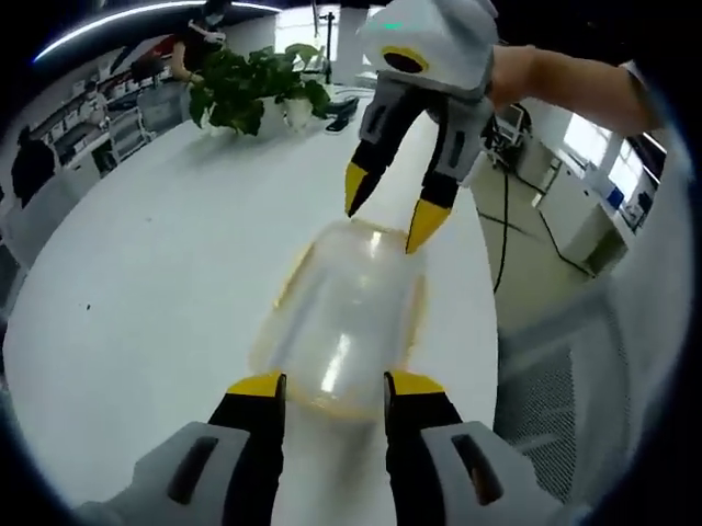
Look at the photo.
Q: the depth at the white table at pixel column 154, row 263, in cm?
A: 26.3 cm
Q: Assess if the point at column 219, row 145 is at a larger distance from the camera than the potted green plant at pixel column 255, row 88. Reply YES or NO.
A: YES
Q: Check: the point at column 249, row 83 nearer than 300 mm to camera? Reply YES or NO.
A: NO
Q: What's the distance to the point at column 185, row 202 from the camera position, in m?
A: 0.356 m
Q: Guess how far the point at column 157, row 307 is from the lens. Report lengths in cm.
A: 22.2 cm
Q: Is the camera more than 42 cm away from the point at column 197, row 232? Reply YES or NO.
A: NO
